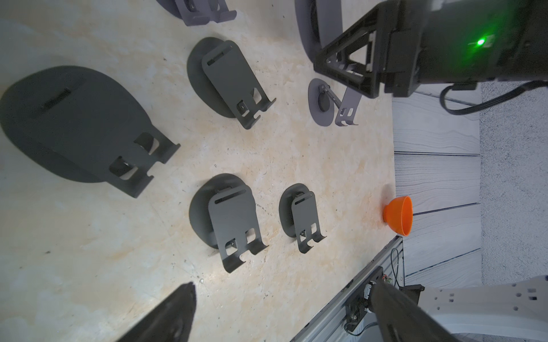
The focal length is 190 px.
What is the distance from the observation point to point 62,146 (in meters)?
0.13

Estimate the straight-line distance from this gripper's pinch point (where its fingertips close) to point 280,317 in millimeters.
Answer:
251

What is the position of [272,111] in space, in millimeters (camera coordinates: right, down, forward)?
(-11, -97, 286)

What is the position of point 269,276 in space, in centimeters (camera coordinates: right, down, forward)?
(-1.6, 13.2, 28.4)

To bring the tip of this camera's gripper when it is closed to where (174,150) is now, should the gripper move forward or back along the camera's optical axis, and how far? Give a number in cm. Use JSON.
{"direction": "forward", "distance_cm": 8.2}

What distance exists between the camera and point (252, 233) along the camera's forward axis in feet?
0.81

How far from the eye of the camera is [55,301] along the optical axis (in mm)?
142

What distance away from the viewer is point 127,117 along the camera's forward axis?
0.16 meters

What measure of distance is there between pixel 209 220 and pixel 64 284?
4.59 inches

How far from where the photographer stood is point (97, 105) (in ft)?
0.48

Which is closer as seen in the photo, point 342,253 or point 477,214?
point 342,253

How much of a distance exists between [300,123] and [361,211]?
0.28 metres

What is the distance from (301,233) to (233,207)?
0.14 m

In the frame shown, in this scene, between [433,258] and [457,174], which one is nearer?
[457,174]

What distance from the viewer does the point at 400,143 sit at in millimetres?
657

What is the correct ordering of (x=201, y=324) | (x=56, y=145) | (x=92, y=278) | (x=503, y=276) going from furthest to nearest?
(x=503, y=276)
(x=201, y=324)
(x=92, y=278)
(x=56, y=145)

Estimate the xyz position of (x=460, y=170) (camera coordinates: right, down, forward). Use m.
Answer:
(0.533, -0.032, 0.568)

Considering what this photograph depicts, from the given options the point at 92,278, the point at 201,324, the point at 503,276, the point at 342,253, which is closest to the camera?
the point at 92,278

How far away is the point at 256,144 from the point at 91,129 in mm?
165

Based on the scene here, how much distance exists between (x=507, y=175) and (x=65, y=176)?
2.787ft

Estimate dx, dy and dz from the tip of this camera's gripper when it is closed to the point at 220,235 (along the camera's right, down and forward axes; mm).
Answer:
(-66, 5, 115)

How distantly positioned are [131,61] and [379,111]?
1.929 feet

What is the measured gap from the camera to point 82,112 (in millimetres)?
141

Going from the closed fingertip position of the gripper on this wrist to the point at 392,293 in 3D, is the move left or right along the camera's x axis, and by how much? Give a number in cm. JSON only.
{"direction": "right", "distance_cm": 4.5}

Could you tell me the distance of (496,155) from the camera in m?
0.52

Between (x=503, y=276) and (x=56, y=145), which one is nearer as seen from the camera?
(x=56, y=145)

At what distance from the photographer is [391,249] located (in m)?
0.61
